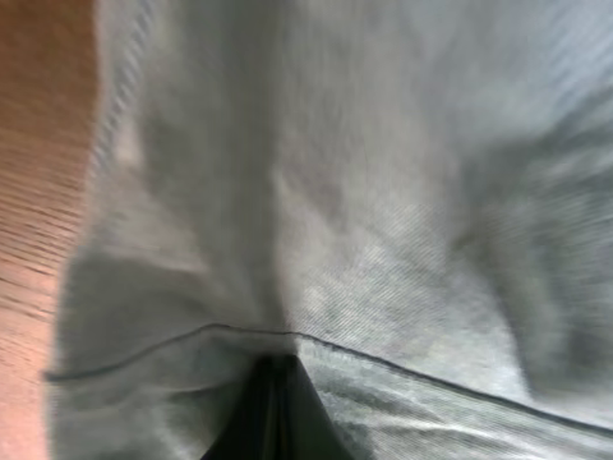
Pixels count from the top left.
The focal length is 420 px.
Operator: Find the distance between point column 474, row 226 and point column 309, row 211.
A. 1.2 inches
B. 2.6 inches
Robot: A
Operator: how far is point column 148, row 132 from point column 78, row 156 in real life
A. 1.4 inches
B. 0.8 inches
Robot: B
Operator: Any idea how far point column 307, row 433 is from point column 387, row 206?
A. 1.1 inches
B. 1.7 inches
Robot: B
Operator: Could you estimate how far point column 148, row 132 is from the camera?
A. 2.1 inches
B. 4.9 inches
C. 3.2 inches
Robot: C
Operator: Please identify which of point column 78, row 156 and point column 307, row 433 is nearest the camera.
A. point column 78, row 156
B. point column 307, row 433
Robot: B
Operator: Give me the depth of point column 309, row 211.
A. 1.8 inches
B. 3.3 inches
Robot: B
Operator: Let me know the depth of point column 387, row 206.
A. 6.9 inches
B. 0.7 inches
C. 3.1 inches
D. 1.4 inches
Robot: C
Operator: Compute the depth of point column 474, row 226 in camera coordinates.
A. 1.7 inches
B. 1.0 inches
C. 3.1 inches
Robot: C
